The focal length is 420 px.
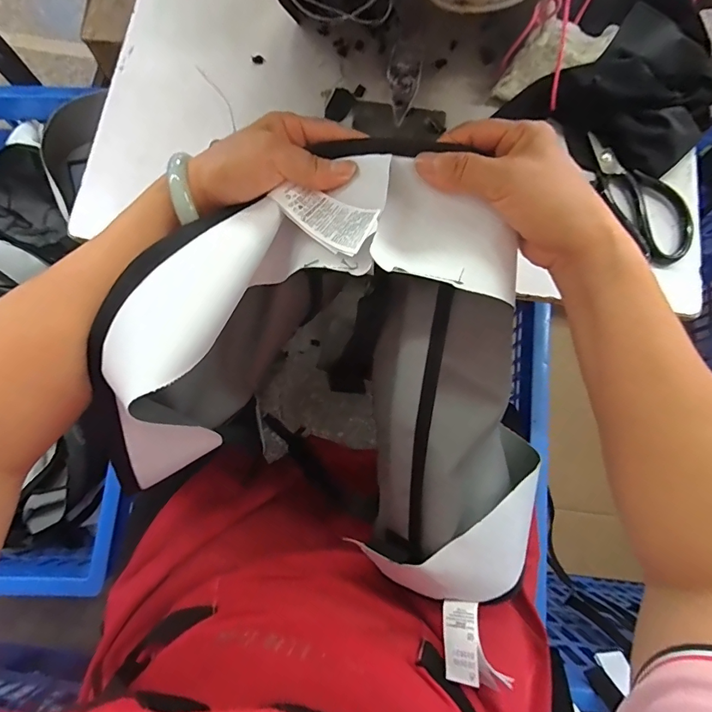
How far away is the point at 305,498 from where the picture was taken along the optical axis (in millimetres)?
495

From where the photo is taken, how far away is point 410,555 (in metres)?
0.357

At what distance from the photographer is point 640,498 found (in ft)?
0.893

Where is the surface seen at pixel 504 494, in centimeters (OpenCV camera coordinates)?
(13.8, 12.8, 39.5)

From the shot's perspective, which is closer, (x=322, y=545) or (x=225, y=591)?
(x=225, y=591)

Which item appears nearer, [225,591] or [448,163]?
[448,163]

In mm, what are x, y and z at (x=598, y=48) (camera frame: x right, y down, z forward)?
(235, -298, 411)

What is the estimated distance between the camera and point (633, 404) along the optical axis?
264 mm

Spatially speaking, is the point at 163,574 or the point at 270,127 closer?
the point at 270,127

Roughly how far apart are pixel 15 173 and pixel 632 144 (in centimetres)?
103.5

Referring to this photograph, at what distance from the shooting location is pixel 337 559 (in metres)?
0.433

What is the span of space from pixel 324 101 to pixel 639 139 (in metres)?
0.309

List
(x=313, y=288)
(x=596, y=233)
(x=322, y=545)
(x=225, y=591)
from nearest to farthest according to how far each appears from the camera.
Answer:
(x=596, y=233) < (x=313, y=288) < (x=225, y=591) < (x=322, y=545)

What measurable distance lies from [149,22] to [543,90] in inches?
16.62

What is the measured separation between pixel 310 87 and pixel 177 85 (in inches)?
5.78

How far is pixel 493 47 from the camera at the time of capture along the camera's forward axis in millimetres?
458

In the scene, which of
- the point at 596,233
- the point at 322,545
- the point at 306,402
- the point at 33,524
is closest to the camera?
the point at 596,233

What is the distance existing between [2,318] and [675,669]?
42.6cm

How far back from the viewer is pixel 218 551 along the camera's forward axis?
43.5 centimetres

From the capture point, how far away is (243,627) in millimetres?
362

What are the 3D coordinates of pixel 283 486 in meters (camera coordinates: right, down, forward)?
(-0.086, 0.154, 0.503)

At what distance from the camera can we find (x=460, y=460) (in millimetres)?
348

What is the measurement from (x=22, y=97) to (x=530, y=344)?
99.6 centimetres
